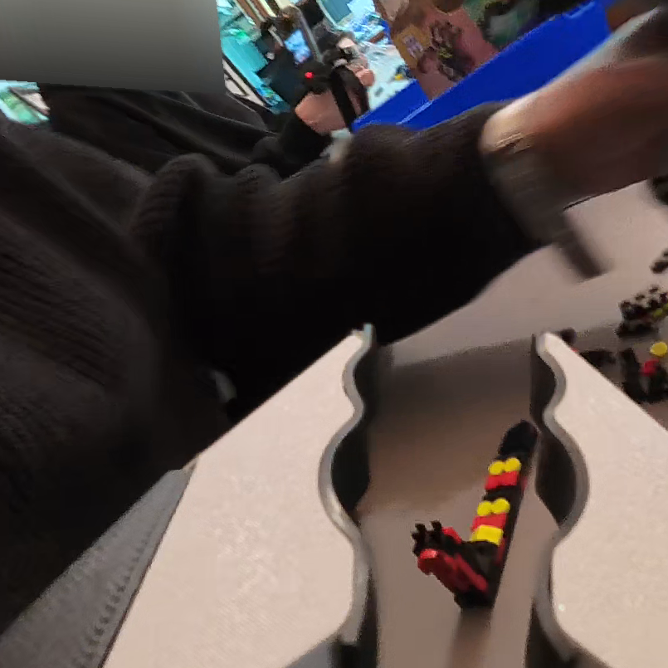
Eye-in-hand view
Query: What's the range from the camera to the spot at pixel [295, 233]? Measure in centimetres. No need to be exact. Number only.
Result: 38
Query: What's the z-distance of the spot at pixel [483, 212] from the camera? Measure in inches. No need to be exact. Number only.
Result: 13
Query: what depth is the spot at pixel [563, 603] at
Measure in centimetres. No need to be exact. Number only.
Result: 7
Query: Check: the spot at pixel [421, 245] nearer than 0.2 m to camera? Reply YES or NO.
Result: NO
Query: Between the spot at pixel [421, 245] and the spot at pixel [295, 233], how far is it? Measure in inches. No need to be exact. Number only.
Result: 3
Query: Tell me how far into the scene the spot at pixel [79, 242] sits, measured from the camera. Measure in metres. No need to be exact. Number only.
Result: 0.36
